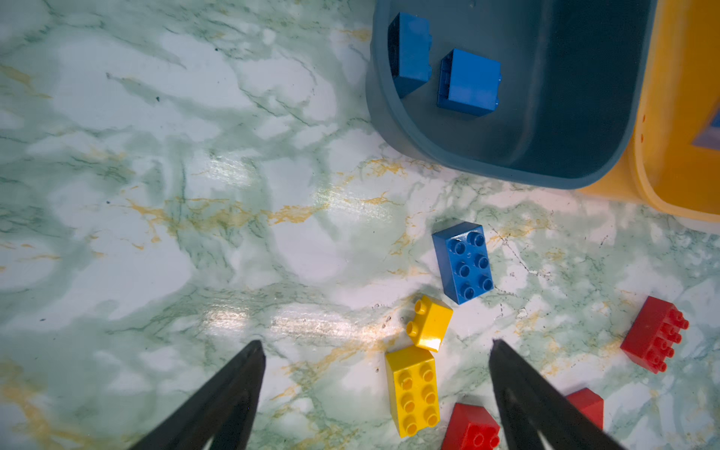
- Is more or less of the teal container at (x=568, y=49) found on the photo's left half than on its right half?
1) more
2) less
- 2)
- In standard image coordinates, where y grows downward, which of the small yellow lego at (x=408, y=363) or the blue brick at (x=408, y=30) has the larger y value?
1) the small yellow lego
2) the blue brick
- 1)
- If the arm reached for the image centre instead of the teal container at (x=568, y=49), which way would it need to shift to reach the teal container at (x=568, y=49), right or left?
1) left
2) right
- 2)
